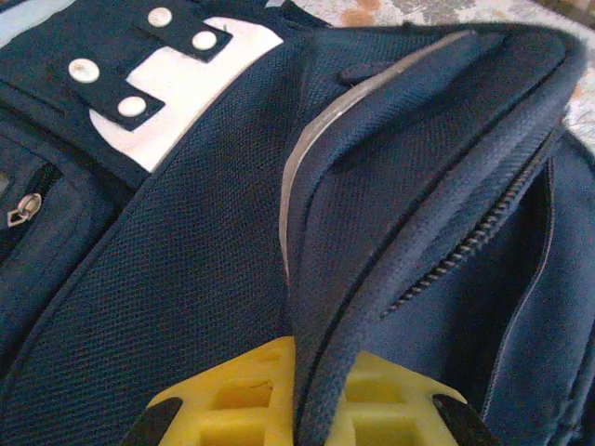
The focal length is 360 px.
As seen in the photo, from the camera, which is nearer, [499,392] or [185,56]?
[499,392]

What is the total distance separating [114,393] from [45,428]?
0.085 ft

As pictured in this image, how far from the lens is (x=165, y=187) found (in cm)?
16.6

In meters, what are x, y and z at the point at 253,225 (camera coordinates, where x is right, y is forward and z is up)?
(-0.020, 0.157, -0.001)

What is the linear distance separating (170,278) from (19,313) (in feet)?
0.214

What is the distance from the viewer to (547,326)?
0.143 metres

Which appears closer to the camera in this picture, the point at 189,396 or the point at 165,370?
the point at 189,396

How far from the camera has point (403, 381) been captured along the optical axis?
6.8 centimetres

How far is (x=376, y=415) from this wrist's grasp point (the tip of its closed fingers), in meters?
0.037

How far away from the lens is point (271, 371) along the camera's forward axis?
73 millimetres

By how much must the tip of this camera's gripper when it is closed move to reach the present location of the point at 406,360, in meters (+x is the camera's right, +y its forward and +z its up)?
(0.037, 0.040, -0.016)

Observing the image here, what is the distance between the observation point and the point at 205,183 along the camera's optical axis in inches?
6.60

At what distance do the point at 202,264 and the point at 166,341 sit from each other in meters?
0.033

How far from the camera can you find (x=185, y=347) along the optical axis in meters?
0.139

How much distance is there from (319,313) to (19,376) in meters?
0.137

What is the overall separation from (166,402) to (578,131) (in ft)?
1.459

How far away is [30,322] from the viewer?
5.99 inches

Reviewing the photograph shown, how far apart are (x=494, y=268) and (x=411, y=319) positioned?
0.043m

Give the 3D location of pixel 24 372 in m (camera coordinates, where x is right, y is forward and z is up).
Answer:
(-0.107, 0.139, -0.058)

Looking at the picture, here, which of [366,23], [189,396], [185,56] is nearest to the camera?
[189,396]

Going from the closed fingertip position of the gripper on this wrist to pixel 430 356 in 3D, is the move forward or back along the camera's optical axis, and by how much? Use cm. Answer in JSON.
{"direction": "forward", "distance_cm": 4.3}

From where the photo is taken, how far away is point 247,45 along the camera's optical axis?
208mm

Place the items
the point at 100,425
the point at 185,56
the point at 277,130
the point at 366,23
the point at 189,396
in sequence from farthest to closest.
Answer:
the point at 366,23, the point at 185,56, the point at 277,130, the point at 100,425, the point at 189,396

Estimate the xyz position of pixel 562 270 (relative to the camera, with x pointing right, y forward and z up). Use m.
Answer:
(0.107, 0.146, -0.019)

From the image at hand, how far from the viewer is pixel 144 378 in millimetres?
135

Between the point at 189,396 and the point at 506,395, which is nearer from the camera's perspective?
the point at 189,396

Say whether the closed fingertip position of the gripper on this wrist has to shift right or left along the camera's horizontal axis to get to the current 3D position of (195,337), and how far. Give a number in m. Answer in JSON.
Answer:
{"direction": "left", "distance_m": 0.043}
